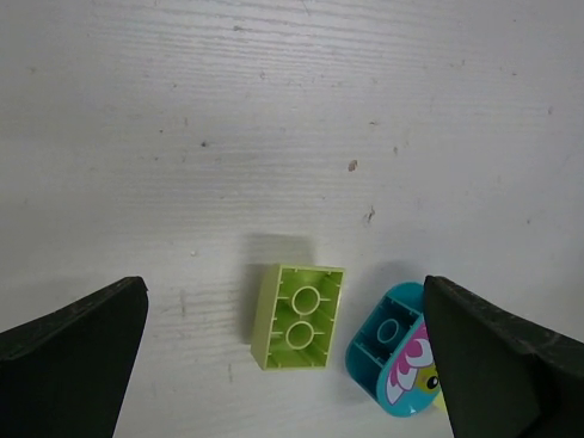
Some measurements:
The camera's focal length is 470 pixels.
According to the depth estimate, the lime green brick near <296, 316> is 20.2 centimeters from the camera.
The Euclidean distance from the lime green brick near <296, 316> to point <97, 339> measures 10.1 centimeters.
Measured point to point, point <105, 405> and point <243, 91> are 13.0 centimeters apart.
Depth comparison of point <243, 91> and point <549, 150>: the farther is point <549, 150>.
